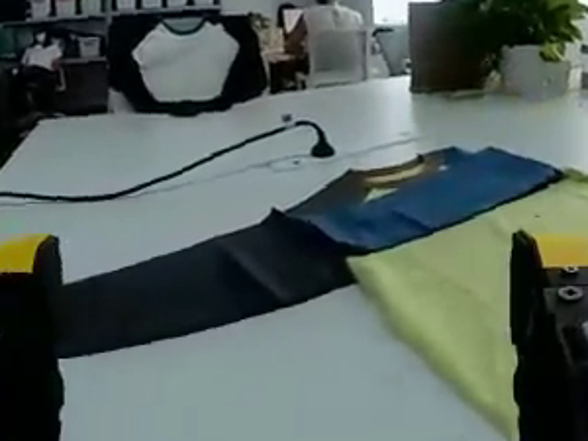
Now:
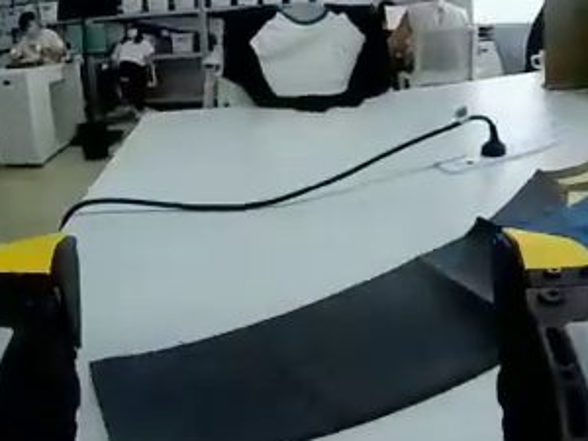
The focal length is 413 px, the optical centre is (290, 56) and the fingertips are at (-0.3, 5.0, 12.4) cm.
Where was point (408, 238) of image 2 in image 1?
[215, 223]
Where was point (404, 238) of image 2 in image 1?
[210, 224]
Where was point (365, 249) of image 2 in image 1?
[176, 232]
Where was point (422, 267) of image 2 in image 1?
[214, 246]
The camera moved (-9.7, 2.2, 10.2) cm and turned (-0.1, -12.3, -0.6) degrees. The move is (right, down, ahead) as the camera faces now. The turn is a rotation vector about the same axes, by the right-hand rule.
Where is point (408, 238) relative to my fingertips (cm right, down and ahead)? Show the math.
In image 1: (215, 223)
Lens distortion: too large to triangulate
Depth by eye ≈ 32.8 cm
Right of the camera ≈ 10.5 cm
Down from the camera ≈ 16.0 cm
Offset = (right, down, depth) − fingertips = (10.5, 16.0, 32.8) − (-0.3, 5.0, 12.4) = (10.8, 11.0, 20.4) cm
Would closing now pinch that exact spot? no
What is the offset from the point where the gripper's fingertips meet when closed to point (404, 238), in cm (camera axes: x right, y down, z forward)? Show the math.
In image 1: (210, 224)
Lens distortion: too large to triangulate
Depth by eye ≈ 32.8 cm
Right of the camera ≈ 10.1 cm
Down from the camera ≈ 16.0 cm
Offset = (right, down, depth) − fingertips = (10.1, 16.0, 32.8) − (-0.3, 5.0, 12.4) = (10.4, 11.0, 20.4) cm
Would closing now pinch that exact spot? no
